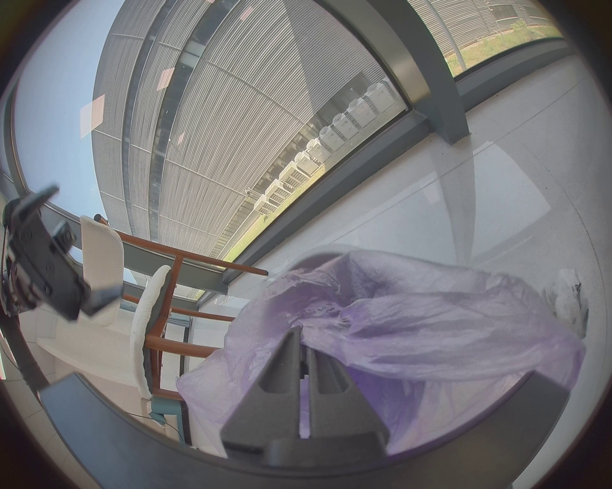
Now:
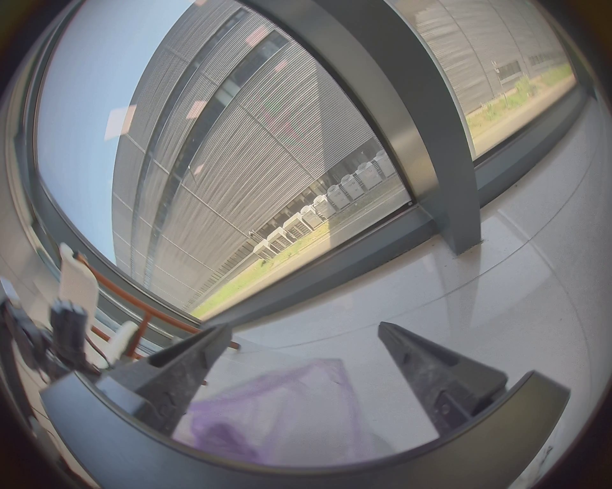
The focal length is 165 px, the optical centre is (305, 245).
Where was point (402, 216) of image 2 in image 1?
[398, 123]
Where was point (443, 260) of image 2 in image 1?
[440, 150]
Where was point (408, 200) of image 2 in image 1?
[404, 108]
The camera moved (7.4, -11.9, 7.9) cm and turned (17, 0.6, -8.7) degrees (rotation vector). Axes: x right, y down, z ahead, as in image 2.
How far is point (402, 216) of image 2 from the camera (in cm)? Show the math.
Match in image 1: (398, 123)
Lens distortion: too large to triangulate
Depth by eye ~ 35.3 cm
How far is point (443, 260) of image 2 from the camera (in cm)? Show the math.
Match in image 1: (440, 150)
Lens distortion: too large to triangulate
Depth by eye ~ 26.9 cm
